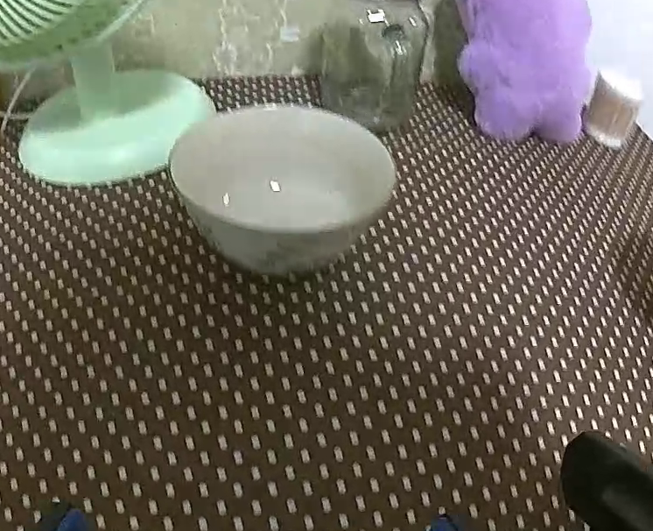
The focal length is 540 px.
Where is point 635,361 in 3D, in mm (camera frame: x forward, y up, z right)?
(314, -53, 208)

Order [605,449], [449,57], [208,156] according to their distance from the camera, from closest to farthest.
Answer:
[605,449] → [208,156] → [449,57]

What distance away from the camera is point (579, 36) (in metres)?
0.434

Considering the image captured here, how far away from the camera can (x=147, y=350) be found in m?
0.280

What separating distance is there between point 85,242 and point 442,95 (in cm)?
37.6

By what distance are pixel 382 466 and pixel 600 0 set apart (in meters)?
0.553

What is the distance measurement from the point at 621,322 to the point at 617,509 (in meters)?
0.294

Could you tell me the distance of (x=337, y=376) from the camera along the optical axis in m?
0.280

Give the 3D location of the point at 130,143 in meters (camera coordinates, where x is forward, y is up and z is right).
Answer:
(0.391, 0.099, -0.147)

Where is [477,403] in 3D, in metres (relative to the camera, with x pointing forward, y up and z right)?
(0.277, -0.071, 0.083)

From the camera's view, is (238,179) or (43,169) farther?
(43,169)

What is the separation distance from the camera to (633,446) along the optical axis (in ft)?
0.877

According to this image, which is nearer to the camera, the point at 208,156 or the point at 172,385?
the point at 172,385

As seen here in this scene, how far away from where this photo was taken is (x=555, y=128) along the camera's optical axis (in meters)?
0.475

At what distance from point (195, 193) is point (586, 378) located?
0.255 metres

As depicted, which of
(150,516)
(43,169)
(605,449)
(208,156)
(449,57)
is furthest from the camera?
(449,57)

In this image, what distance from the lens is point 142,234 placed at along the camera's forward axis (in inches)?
13.57

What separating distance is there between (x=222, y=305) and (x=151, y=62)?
1.035 ft

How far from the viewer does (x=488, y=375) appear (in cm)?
29.2

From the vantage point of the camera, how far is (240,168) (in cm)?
32.9

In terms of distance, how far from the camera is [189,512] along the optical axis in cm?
22.1

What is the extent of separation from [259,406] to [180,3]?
0.389 meters

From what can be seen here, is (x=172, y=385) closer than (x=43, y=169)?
Yes
